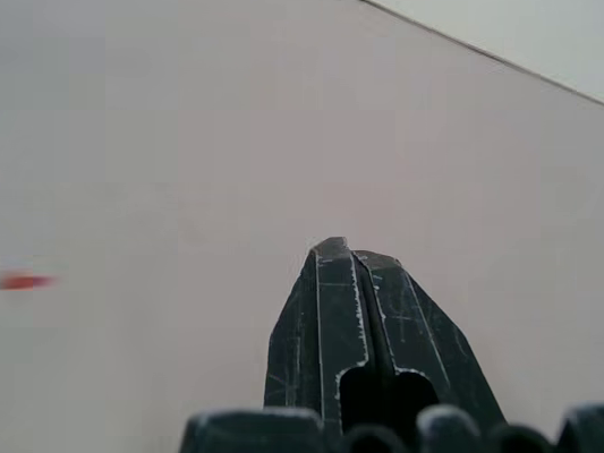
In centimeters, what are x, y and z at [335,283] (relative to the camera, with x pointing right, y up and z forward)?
(0.5, -0.9, 7.1)

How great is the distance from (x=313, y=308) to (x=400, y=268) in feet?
0.057

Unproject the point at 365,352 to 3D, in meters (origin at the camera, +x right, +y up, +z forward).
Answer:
(0.009, -0.017, 0.060)

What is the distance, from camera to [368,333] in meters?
0.064

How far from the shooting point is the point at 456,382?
0.058 metres

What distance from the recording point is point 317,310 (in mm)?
67

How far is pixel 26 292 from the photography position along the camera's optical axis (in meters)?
0.135

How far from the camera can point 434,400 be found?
0.056 meters

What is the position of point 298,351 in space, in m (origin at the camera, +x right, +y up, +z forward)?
(0.000, -0.018, 0.063)

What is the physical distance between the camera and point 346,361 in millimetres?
59

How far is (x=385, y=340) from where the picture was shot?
0.063 meters

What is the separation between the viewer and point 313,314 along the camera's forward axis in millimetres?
67

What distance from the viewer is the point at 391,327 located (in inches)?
2.54
